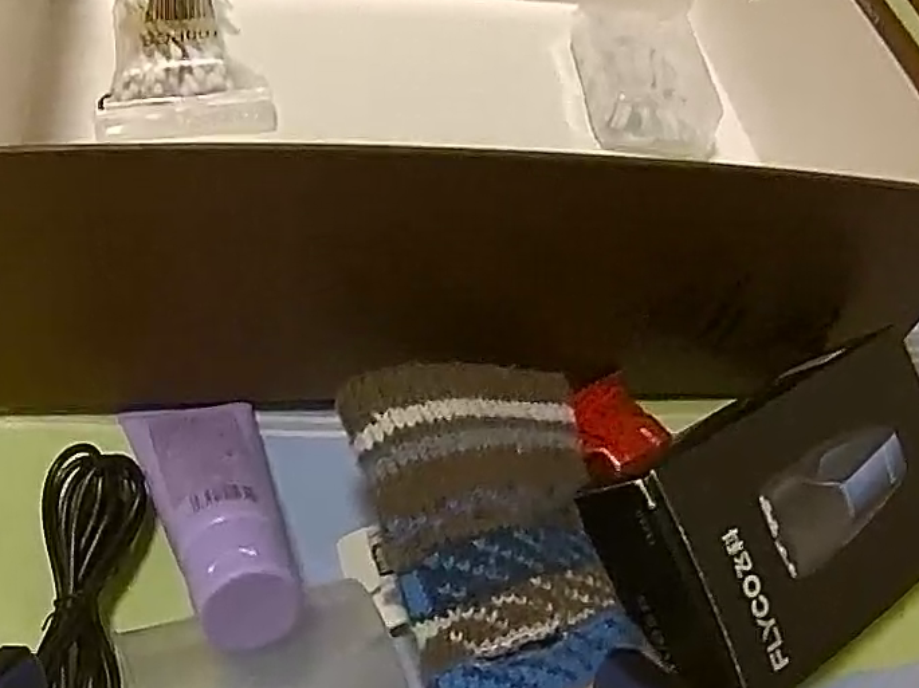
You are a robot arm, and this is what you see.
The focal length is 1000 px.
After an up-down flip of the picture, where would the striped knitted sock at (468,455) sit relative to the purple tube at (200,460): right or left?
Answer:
right
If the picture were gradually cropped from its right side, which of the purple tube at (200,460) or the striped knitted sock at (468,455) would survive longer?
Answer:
the purple tube
